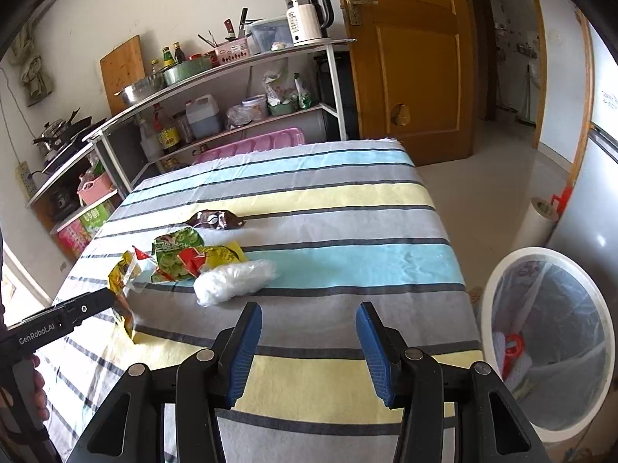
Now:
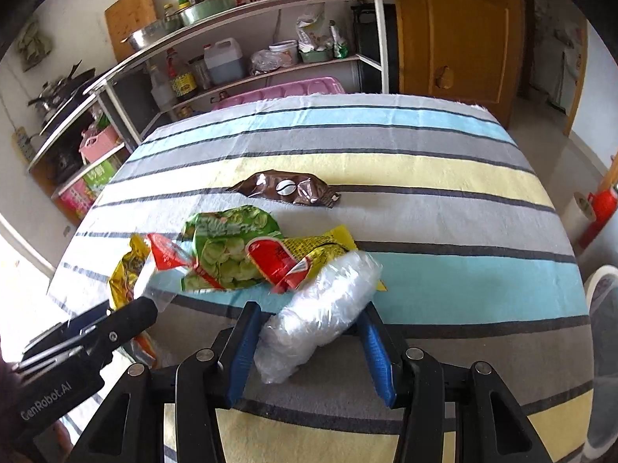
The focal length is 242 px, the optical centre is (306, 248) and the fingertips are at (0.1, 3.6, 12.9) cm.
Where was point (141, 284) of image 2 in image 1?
[126, 278]
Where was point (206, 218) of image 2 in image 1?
[161, 240]
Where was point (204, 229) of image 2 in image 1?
[160, 248]
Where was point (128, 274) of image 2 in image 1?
[121, 274]
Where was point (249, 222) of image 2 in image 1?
[188, 239]
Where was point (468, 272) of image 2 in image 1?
[313, 257]
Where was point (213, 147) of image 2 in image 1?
[180, 196]
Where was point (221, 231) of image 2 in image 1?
[169, 248]
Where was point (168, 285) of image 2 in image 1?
[143, 280]
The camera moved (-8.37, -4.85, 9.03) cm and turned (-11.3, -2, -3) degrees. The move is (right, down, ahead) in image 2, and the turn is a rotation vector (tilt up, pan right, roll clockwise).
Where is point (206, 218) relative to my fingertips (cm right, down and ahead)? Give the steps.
Same point in image 1: (161, 240)
Lens distortion: too large to triangulate
Depth by eye ≈ 12.4 cm
Right of the camera ≈ -5.5 cm
Down from the camera ≈ -1.7 cm
From the fingertips = (right, down, depth) - fingertips = (-5.5, -1.7, 12.4) - (0.1, 3.6, 12.9) = (-5.6, -5.3, -0.5) cm
Between the fingers? no
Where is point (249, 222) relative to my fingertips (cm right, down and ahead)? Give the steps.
Same point in image 1: (188, 239)
Lens distortion: too large to triangulate
Depth by eye ≈ 13.5 cm
Right of the camera = (x - centre x) × depth / focal length = (249 - 306) × 13.5 / 242 = -3.2 cm
Down from the camera = (y - centre y) × depth / focal length = (222 - 248) × 13.5 / 242 = -1.5 cm
From the fingertips = (right, down, depth) - fingertips = (-3.2, -1.5, 13.5) - (0.1, 3.6, 12.9) = (-3.3, -5.1, 0.6) cm
Between the fingers? no
